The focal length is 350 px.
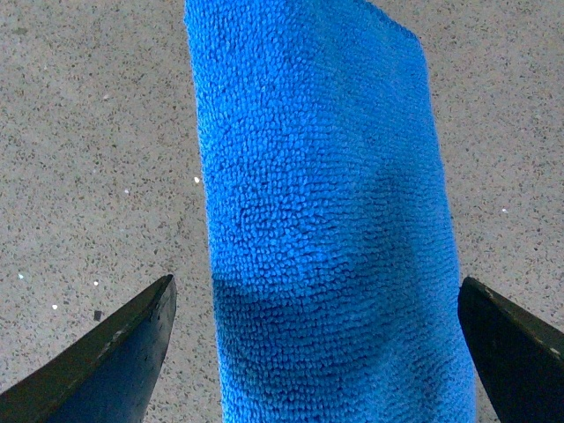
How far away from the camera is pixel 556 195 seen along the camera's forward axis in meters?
0.249

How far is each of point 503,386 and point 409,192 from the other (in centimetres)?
6.6

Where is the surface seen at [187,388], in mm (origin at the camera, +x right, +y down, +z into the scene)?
(-65, 118, 240)

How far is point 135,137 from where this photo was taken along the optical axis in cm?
27.2

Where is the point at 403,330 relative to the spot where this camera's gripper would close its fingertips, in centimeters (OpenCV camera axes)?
(2.7, 1.3, 0.3)

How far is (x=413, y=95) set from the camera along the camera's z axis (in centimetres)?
15.0

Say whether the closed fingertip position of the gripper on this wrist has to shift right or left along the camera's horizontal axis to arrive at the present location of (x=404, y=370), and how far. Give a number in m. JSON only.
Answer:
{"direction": "right", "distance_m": 0.027}

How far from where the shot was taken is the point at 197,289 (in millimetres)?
251

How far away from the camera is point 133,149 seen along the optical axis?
10.66 inches

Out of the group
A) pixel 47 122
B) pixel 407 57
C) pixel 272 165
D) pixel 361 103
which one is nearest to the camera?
pixel 272 165

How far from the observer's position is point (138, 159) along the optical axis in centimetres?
26.9

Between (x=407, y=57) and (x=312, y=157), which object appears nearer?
(x=312, y=157)

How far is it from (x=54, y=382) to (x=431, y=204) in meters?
0.129

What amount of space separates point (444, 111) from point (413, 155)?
0.157m

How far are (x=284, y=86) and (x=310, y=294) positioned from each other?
0.188ft

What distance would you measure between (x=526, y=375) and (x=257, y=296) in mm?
62

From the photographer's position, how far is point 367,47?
0.425 feet

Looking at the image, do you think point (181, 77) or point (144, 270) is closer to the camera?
point (144, 270)

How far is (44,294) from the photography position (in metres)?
0.256

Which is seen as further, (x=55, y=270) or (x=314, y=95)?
(x=55, y=270)

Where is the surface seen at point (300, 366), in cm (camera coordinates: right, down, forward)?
(0.4, 3.6, 8.6)

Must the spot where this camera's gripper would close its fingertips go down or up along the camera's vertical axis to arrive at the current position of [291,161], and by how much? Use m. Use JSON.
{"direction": "up", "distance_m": 0.036}

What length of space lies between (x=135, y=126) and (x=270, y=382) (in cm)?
24.5

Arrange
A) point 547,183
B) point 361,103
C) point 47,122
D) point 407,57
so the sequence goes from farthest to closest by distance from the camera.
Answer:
point 47,122, point 547,183, point 407,57, point 361,103

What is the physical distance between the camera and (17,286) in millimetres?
258

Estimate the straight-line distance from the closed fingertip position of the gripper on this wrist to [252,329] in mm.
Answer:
22

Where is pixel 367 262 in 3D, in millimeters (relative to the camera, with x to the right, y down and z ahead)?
(24, 13, 99)
